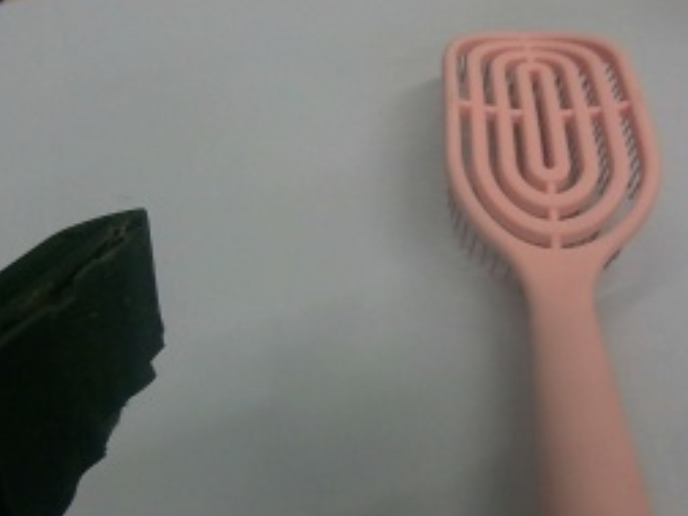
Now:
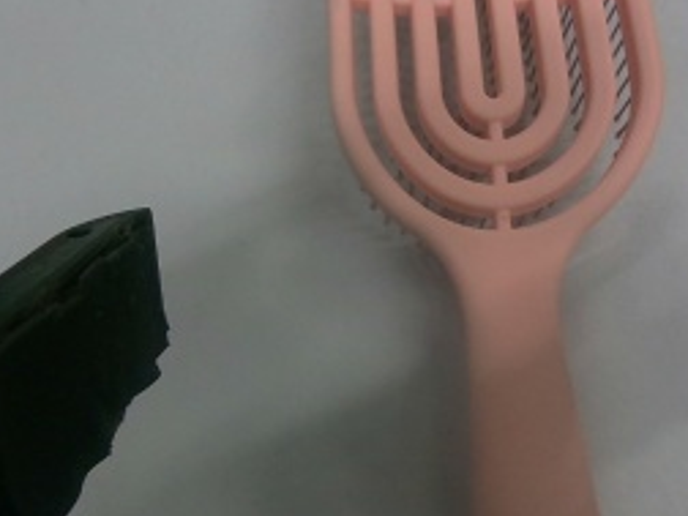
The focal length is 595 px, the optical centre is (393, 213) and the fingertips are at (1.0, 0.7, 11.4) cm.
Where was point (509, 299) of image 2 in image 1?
[562, 296]
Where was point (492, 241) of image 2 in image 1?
[549, 255]
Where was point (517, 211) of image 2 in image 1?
[566, 238]
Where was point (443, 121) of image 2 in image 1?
[517, 180]
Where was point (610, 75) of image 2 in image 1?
[625, 160]
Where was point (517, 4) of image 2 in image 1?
[564, 117]
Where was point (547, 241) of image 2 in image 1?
[586, 258]
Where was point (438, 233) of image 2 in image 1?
[512, 248]
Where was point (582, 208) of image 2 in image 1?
[610, 238]
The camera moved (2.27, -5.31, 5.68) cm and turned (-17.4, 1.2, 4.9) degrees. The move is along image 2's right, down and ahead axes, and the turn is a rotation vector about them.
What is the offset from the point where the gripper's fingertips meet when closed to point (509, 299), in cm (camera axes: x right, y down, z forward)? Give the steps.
In image 1: (562, 296)
Lens distortion: small
With the camera's turn undone = (562, 296) rotated by (17.4, -1.2, -4.9) degrees = (548, 100)
Parallax in y = 100 − 299 = -199 px
Pixels from centre = 100 − 213 = -113 px
Depth = (focal length × move down − pixels from centre × move ahead) ÷ parallax = (595 × (-5.31) − (-113) × 5.68) ÷ (-199) = (-3159.45 − (-641.84)) ÷ (-199) = -2517.61 ÷ (-199) = 12.7 cm
Right of the camera = (x − centre x) × depth ÷ focal length = (509 − 393) × 12.7 ÷ 595 = 2.5 cm
Down from the camera = (y − centre y) × depth ÷ focal length = (299 − 213) × 12.7 ÷ 595 = 1.8 cm
From the fingertips = (right, down, depth) − fingertips = (2.5, 1.8, 12.7) − (1.0, 0.7, 11.4) = (1.5, 1.1, 1.3) cm
Between the fingers? maybe
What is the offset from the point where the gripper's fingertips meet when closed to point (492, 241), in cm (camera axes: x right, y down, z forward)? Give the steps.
In image 1: (549, 255)
Lens distortion: small
With the camera's turn undone = (549, 255) rotated by (17.4, -1.2, -4.9) degrees = (535, 59)
Parallax in y = 59 − 241 = -182 px
Pixels from centre = 59 − 213 = -154 px
Depth = (focal length × move down − pixels from centre × move ahead) ÷ parallax = (595 × (-5.31) − (-154) × 5.68) ÷ (-182) = (-3159.45 − (-874.72)) ÷ (-182) = -2284.73 ÷ (-182) = 12.6 cm
Right of the camera = (x − centre x) × depth ÷ focal length = (492 − 393) × 12.6 ÷ 595 = 2.1 cm
Down from the camera = (y − centre y) × depth ÷ focal length = (241 − 213) × 12.6 ÷ 595 = 0.6 cm
From the fingertips = (right, down, depth) − fingertips = (2.1, 0.6, 12.6) − (1.0, 0.7, 11.4) = (1.1, -0.1, 1.2) cm
Between the fingers? maybe
